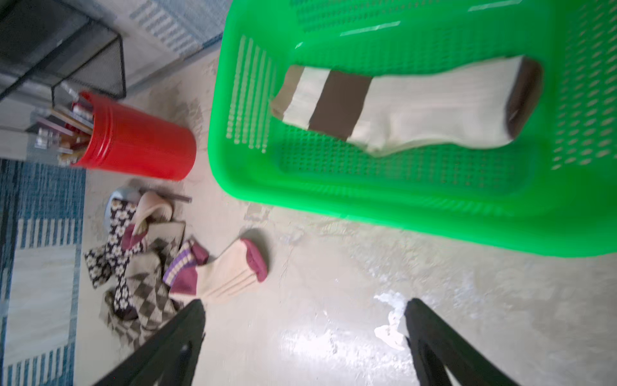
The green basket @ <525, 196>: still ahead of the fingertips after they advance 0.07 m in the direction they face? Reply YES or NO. YES
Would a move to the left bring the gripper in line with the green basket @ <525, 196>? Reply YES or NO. NO
